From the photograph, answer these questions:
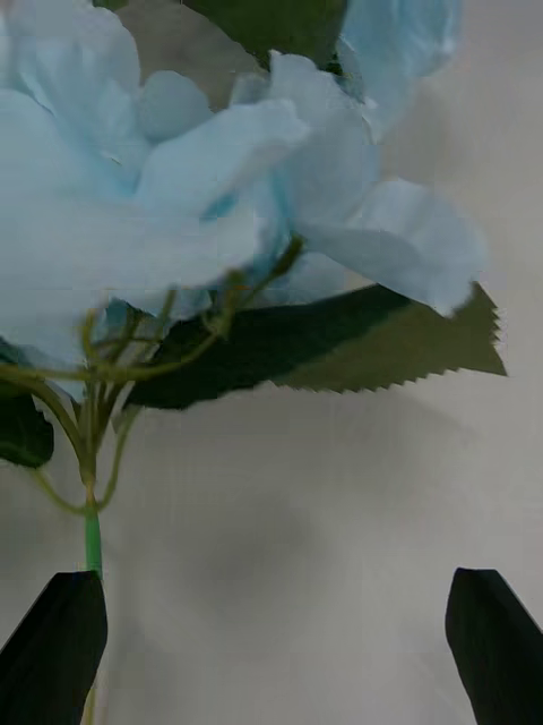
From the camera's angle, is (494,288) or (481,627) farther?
(494,288)

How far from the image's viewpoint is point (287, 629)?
13.9cm

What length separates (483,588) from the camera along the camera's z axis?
9.0 centimetres

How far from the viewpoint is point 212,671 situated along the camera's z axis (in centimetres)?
13.8

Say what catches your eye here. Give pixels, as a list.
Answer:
- bloom (147, 194)

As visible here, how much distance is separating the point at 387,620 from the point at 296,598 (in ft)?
0.095

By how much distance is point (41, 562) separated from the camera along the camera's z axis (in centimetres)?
14.5

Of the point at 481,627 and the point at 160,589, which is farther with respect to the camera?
the point at 160,589

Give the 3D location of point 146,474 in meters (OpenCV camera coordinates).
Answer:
(-0.040, 0.037, 0.148)

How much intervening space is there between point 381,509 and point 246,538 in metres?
0.045

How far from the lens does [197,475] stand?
0.147m

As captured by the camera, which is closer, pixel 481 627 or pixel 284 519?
pixel 481 627

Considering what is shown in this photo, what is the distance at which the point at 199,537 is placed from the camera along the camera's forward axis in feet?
0.473

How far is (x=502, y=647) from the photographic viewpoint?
79 millimetres

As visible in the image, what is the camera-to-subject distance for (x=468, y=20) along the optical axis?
167 mm

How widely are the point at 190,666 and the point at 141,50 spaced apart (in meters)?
0.221

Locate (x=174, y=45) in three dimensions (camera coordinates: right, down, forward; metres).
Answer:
(-0.035, -0.124, 0.171)

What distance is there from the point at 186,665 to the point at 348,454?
0.276 feet
